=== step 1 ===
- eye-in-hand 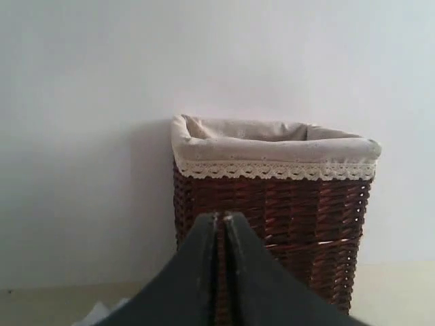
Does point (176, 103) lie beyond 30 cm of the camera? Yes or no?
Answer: Yes
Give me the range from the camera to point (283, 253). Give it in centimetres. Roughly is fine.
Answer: Approximately 51 cm.
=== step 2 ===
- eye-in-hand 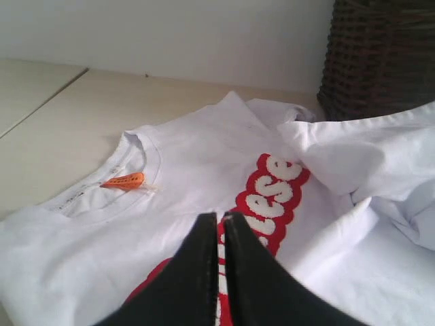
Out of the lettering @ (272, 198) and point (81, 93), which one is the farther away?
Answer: Point (81, 93) is deeper.
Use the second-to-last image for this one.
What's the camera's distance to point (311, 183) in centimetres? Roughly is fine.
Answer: Depth: 49 cm.
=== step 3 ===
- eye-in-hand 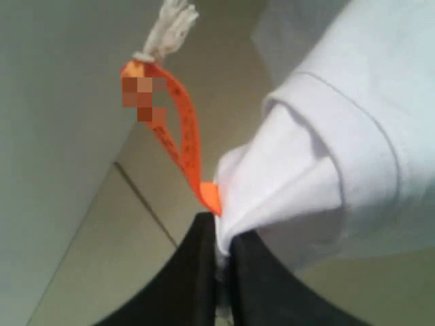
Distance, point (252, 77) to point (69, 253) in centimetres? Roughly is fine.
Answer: My estimate is 50 cm.
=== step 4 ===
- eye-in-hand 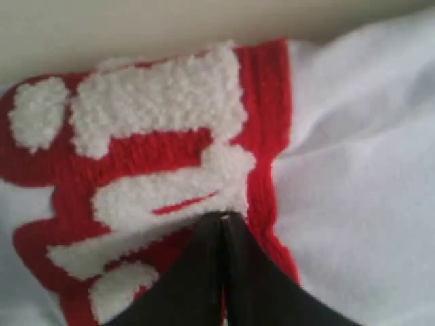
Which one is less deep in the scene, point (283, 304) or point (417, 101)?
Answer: The nearer one is point (283, 304).
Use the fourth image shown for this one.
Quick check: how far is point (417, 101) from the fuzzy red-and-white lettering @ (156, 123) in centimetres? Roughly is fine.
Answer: I'd say 9 cm.
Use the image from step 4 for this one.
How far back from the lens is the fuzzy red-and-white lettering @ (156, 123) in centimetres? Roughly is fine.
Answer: Looks like 10 cm.
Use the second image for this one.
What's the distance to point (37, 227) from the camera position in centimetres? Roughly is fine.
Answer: Close to 32 cm.
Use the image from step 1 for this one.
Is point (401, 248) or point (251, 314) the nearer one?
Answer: Point (251, 314), by the look of it.
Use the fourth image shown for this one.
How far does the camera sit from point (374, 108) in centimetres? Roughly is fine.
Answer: Estimated at 11 cm.
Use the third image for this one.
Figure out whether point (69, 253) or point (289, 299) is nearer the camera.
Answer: Point (289, 299) is closest.
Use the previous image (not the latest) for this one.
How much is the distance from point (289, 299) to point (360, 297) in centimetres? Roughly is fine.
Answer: ~32 cm
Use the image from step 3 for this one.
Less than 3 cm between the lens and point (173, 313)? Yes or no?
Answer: No
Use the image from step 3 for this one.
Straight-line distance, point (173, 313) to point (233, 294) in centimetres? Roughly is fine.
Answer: My estimate is 3 cm.
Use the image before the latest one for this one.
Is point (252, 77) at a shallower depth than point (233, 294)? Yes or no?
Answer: No
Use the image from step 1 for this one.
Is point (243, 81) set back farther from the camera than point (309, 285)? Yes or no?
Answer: Yes
